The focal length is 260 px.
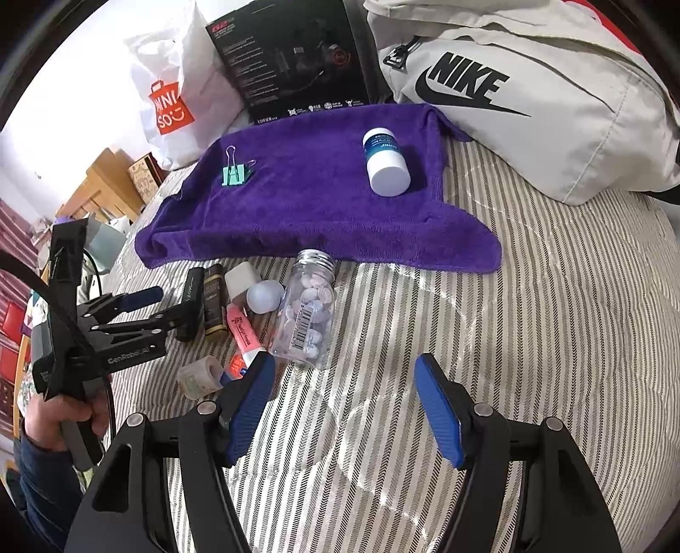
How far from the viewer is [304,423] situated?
0.158 metres

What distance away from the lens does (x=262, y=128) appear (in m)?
0.315

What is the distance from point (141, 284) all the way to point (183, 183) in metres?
0.153

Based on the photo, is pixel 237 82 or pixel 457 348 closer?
pixel 457 348

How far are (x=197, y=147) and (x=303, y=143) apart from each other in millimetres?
226

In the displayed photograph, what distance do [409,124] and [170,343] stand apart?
1.176 ft

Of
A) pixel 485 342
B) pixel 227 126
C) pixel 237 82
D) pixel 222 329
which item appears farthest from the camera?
pixel 227 126

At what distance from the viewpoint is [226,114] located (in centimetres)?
34.1

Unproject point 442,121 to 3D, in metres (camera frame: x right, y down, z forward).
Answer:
(0.110, -0.191, 0.237)

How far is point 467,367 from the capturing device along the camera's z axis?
151 millimetres

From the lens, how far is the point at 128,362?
0.142 metres

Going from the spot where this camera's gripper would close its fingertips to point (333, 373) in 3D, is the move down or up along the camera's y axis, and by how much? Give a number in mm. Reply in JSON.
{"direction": "down", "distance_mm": 20}

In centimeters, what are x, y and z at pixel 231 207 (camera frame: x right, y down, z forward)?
(-13.6, -9.8, 28.0)

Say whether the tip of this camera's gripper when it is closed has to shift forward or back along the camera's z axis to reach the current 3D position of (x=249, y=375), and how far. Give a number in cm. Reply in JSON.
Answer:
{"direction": "back", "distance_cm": 3.7}

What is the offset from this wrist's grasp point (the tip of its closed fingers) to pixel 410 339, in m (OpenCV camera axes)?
(0.042, -0.003, 0.040)

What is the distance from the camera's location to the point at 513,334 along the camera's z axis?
0.497 feet

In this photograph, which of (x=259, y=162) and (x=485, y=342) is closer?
(x=485, y=342)

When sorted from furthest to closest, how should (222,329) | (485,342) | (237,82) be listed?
(237,82) → (222,329) → (485,342)

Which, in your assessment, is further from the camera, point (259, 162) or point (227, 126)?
point (227, 126)

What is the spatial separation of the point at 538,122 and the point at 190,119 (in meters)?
0.467

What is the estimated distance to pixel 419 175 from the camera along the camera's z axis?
232mm

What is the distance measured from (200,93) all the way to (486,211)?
1.424 feet

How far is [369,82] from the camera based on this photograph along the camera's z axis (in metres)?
0.292

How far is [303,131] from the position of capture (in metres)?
0.305

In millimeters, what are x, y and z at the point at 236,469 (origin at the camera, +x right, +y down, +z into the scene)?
(-82, 135, 149)

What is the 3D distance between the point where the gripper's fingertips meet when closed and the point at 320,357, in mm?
43

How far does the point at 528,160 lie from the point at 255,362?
0.269 meters
